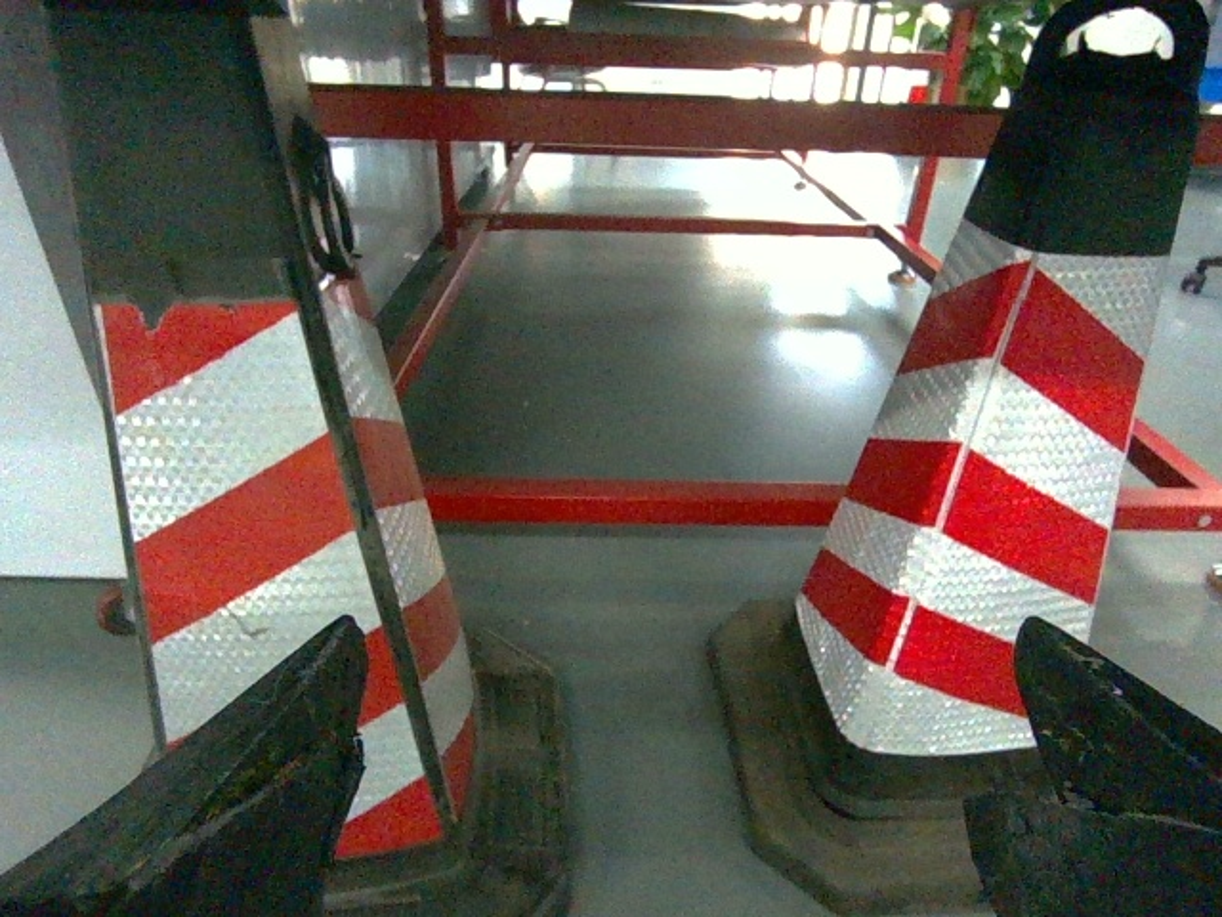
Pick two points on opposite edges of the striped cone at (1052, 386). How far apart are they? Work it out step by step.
True size ≈ 16.3 cm
Edge pixels: (917, 328), (1132, 421)
Size in the image = √((1132 − 917)² + (421 − 328)²) = 234 px
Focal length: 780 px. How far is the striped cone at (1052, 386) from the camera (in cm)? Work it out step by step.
Depth = focal length × true size ÷ size in the image = 780 × 16.3 ÷ 234 = 54.3 cm
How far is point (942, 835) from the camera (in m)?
0.668
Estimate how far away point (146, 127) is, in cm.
34.9
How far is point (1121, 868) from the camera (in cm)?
8.0
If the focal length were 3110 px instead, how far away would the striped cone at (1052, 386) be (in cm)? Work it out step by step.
Depth = focal length × true size ÷ size in the image = 3110 × 16.3 ÷ 234 = 216.6 cm
